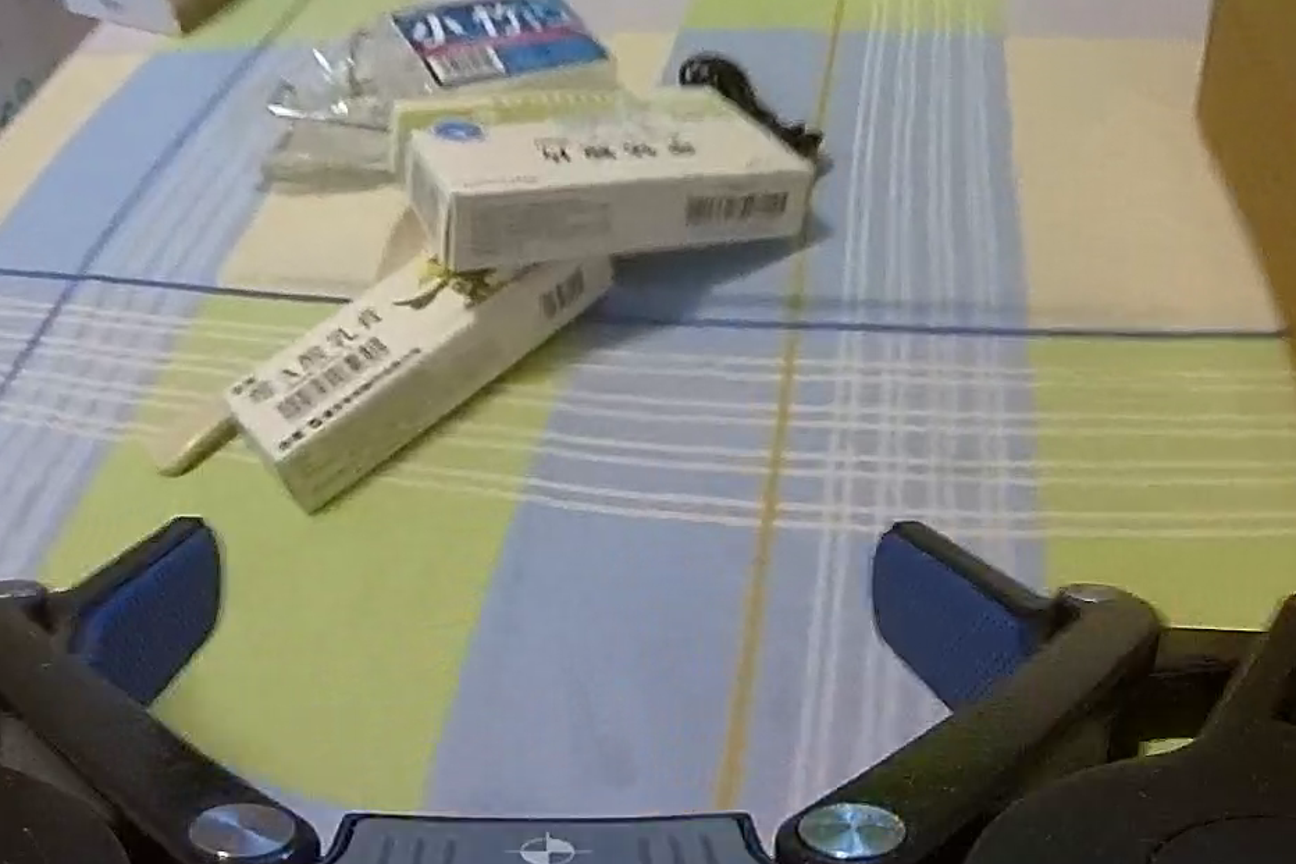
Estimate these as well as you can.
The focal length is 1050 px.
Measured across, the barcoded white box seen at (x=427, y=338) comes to 1.8 inches.
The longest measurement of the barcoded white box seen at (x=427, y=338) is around 3.8 inches.
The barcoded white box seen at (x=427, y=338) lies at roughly 12.1 inches from the camera.
